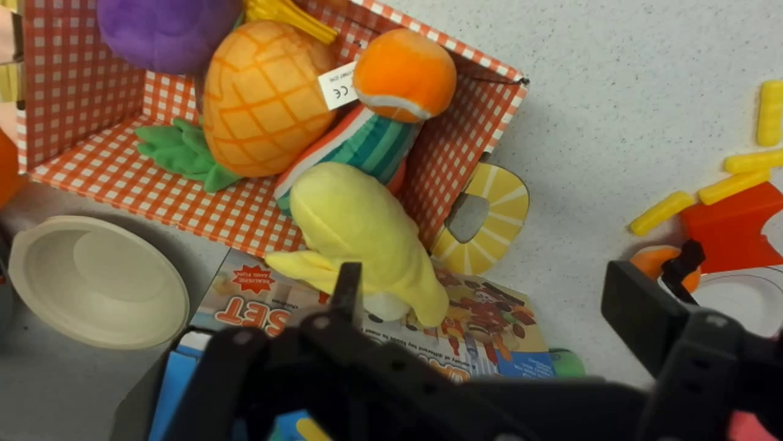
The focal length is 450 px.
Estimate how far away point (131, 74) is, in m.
0.325
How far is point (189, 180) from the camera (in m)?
0.322
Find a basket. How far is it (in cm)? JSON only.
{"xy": [93, 97], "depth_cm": 30.3}
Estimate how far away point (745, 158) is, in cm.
36.1
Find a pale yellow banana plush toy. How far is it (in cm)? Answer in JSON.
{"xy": [357, 225], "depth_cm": 23.9}
